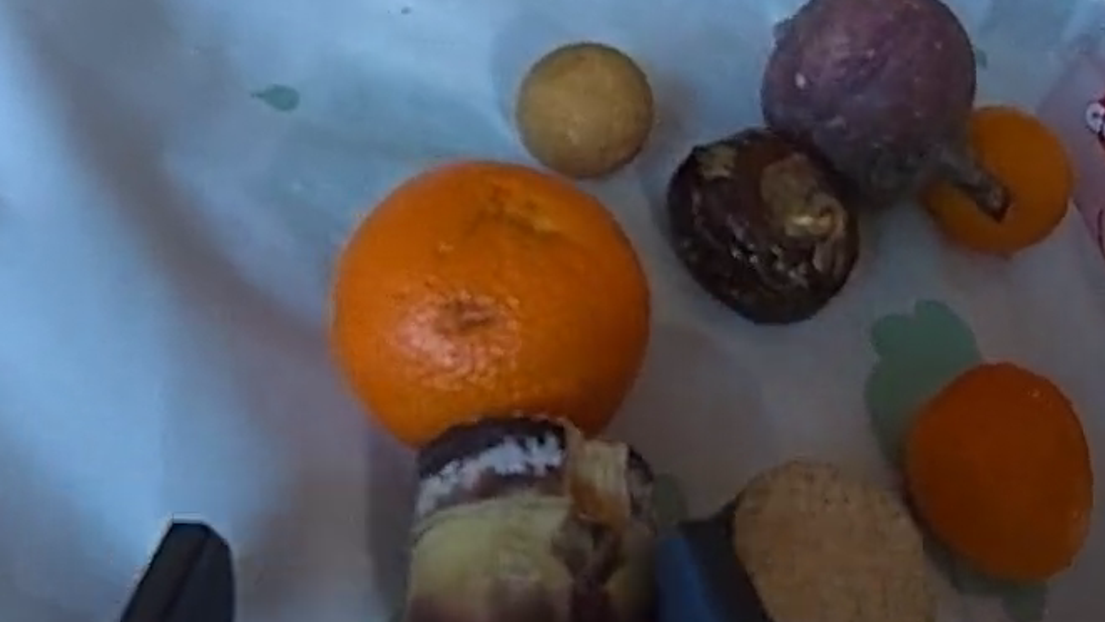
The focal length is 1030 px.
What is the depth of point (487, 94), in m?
0.21
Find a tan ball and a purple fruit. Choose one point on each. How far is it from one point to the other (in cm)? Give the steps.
Tan ball: at (587, 106), depth ≈ 18.6 cm
Purple fruit: at (871, 86), depth ≈ 18.7 cm
Gap in the image plane ≈ 5.9 cm
Depth gap = 18.7 - 18.6 = 0.1 cm
Total distance = √(gap in the image plane² + depth gap²) = √(5.9² + 0.1²) = 5.9 cm
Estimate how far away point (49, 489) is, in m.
0.13
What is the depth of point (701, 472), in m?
0.17
